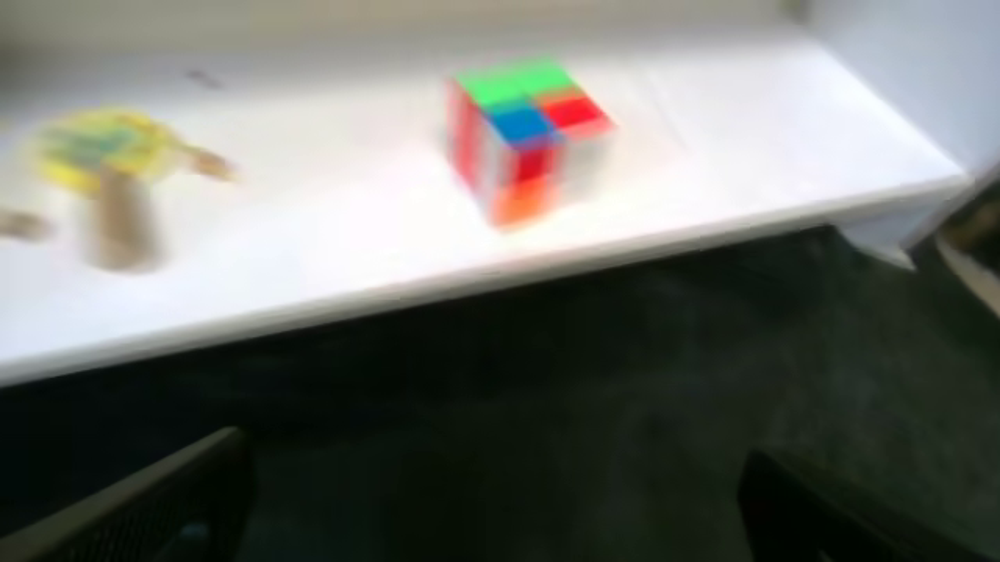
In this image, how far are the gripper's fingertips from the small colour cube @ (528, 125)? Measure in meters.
0.144 meters
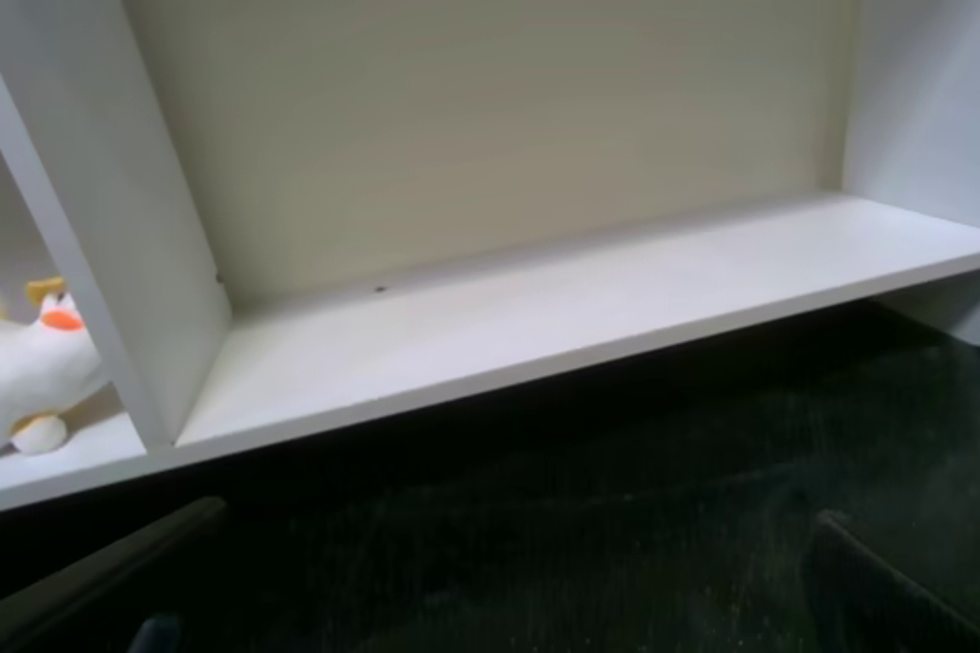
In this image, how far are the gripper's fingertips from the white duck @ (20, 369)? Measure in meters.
0.319 meters
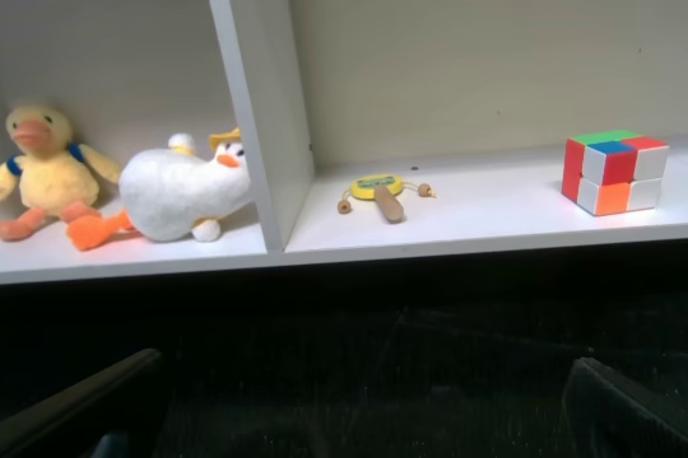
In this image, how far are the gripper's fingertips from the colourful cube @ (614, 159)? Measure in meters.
0.274 meters
